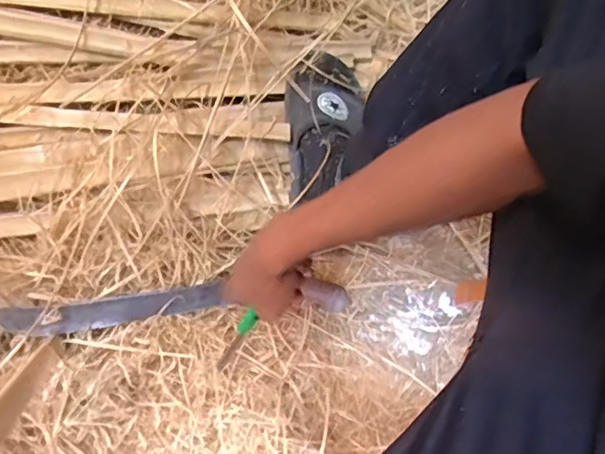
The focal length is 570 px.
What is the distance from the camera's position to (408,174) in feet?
1.236

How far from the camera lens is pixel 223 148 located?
725mm

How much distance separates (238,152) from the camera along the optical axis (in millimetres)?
736

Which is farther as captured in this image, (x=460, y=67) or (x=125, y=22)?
(x=125, y=22)

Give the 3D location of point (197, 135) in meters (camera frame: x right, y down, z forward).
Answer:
(-0.131, -0.113, 0.711)

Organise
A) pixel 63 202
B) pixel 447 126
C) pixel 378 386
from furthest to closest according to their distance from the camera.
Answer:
pixel 378 386
pixel 63 202
pixel 447 126

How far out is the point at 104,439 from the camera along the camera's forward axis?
68.6 centimetres

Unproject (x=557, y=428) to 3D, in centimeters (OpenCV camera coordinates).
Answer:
(15.8, 12.5, 35.1)

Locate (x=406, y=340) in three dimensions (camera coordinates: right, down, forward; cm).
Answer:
(14.1, 15.3, 76.7)

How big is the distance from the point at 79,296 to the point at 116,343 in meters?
0.071

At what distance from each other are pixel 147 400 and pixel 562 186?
54.8 centimetres

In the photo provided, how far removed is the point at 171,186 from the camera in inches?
27.77

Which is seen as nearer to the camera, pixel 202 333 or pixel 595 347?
pixel 595 347

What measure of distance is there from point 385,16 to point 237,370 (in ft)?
1.813

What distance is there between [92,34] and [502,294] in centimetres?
58.9

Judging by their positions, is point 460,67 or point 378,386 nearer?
point 460,67

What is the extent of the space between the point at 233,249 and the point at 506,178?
437 millimetres

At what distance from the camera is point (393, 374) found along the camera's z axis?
74.7cm

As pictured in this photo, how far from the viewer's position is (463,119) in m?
0.365

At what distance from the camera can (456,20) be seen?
1.684ft

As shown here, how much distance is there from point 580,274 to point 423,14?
58.4 centimetres

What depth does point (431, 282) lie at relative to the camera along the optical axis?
78.6cm

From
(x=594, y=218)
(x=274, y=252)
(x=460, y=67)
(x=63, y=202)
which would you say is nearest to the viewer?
(x=594, y=218)
